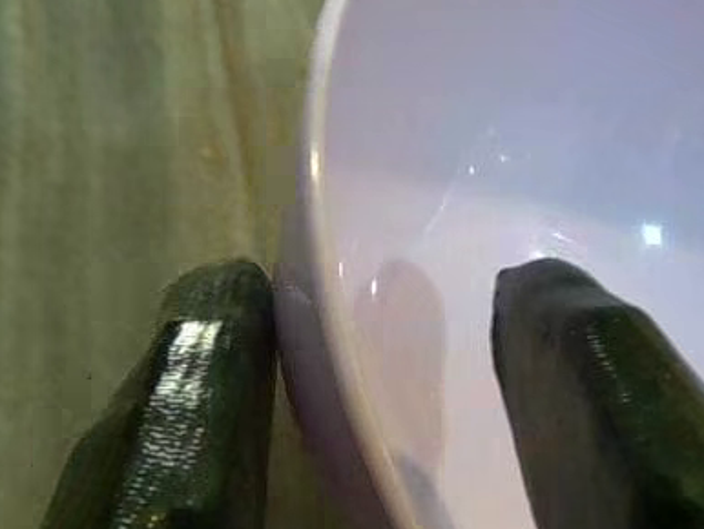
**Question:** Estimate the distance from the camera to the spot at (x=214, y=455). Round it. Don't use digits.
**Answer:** Six centimetres

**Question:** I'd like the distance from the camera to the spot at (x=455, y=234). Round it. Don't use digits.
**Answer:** Fifteen centimetres

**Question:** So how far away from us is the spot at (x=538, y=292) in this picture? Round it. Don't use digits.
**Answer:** Nine centimetres

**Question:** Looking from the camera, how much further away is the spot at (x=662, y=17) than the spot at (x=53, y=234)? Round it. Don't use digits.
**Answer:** Two centimetres

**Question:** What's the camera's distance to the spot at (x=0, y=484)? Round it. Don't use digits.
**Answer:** Ten centimetres

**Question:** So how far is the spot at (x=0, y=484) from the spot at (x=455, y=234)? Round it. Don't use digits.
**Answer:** Nine centimetres

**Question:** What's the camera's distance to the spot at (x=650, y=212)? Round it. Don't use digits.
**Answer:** Seventeen centimetres

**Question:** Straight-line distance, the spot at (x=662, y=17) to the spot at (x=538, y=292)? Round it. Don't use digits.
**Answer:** Nine centimetres

